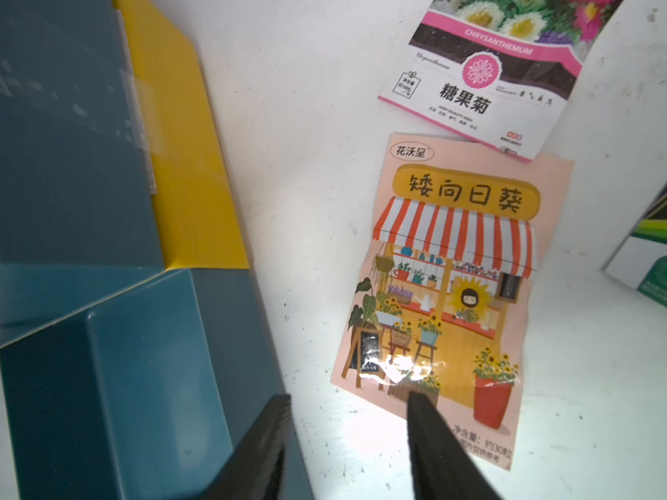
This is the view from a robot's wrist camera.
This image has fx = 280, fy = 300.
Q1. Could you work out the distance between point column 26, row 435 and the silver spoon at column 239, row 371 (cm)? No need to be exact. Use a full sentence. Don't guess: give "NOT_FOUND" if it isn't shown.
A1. NOT_FOUND

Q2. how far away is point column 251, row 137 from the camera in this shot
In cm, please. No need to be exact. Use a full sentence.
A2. Relative to the camera, point column 251, row 137 sits at a depth of 24 centimetres.

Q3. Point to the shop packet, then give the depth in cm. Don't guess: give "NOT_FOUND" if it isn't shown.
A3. column 442, row 303, 19 centimetres

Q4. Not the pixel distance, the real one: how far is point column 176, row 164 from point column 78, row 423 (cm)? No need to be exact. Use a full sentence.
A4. The actual distance between point column 176, row 164 and point column 78, row 423 is close to 23 centimetres.

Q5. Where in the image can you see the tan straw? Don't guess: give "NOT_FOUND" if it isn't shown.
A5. NOT_FOUND

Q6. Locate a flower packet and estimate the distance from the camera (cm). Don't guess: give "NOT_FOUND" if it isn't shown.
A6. column 481, row 86, 19 centimetres

